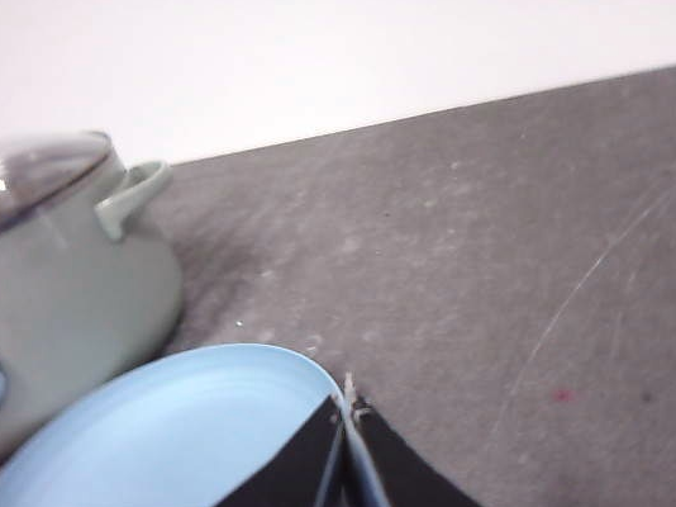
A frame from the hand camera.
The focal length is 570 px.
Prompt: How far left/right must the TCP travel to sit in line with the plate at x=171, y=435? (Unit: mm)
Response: 100 millimetres to the left

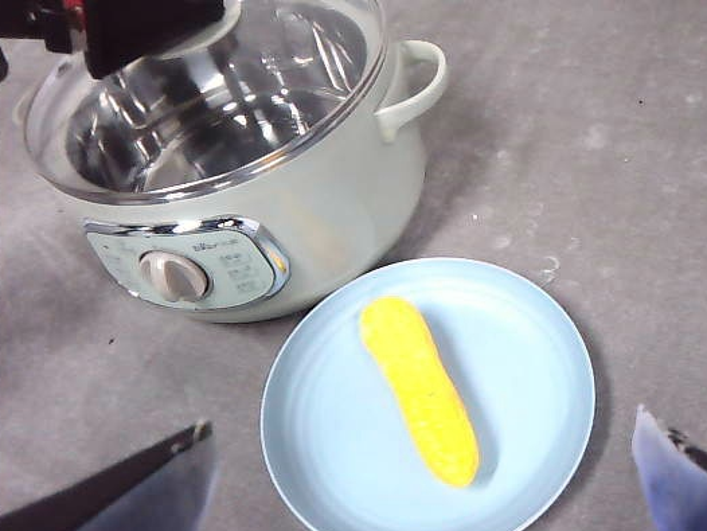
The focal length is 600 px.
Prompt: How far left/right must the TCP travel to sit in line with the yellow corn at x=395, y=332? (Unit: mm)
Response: 21 millimetres to the left

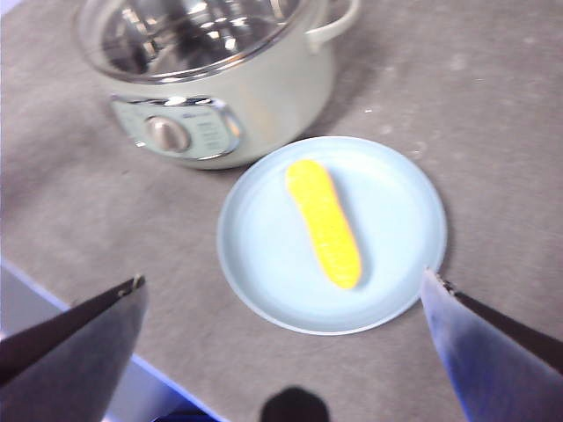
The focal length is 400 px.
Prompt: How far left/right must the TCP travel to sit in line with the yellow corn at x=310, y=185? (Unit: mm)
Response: 20 millimetres to the right

